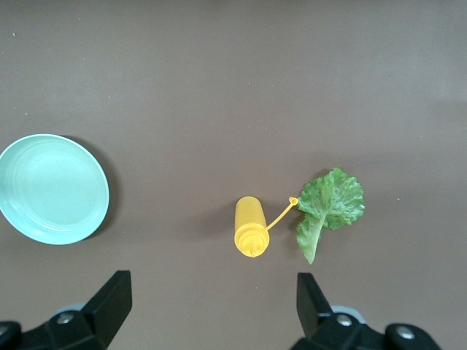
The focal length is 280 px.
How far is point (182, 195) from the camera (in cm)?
51.5
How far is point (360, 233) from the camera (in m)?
0.53
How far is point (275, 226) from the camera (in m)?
0.53
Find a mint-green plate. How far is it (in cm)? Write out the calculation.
Position in the image: (54, 186)
Opposite edges: (54, 135), (54, 243)
Size in the image = 243 − 135 = 108 px
True size ≈ 19.7 cm
Depth = focal length × true size / size in the image = 280 × 19.7 / 108 = 51.1 cm
